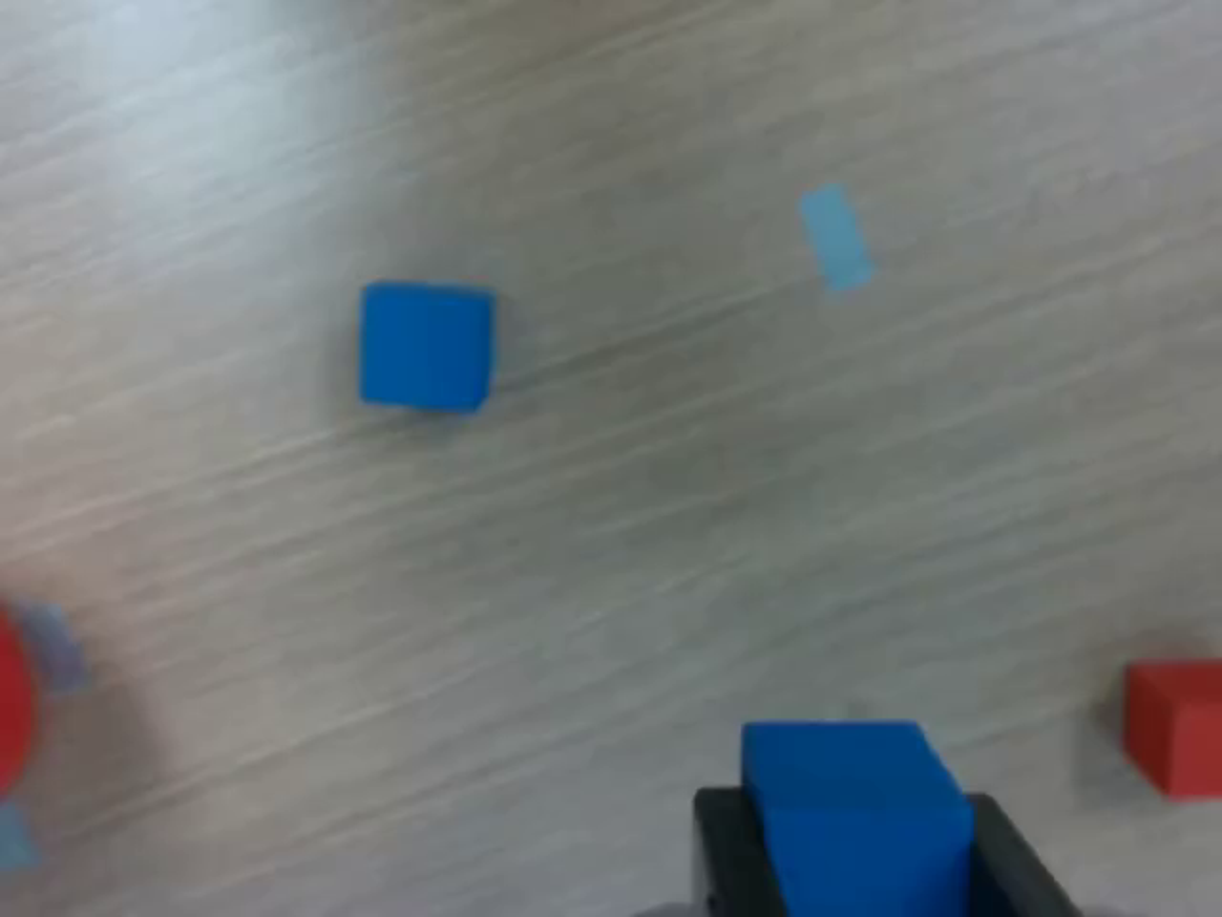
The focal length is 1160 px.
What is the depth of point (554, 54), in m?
0.26
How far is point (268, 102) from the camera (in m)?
0.26
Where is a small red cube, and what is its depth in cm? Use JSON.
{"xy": [1173, 698], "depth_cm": 27.6}
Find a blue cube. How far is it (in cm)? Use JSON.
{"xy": [426, 335], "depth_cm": 24.8}
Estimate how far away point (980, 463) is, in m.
0.28
